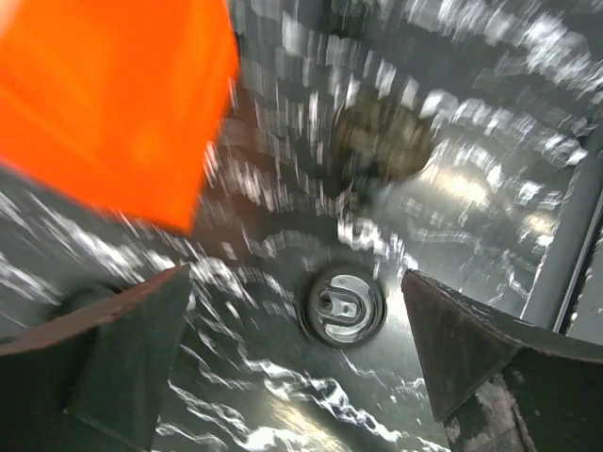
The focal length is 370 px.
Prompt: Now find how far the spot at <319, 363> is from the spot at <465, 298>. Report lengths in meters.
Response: 0.270m

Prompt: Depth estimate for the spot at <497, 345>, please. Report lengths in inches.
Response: 3.1in

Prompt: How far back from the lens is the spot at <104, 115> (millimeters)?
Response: 210mm

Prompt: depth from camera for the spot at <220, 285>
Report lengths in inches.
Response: 14.6in

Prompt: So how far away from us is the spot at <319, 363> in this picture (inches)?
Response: 13.9in

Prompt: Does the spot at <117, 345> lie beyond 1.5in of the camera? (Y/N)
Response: Y

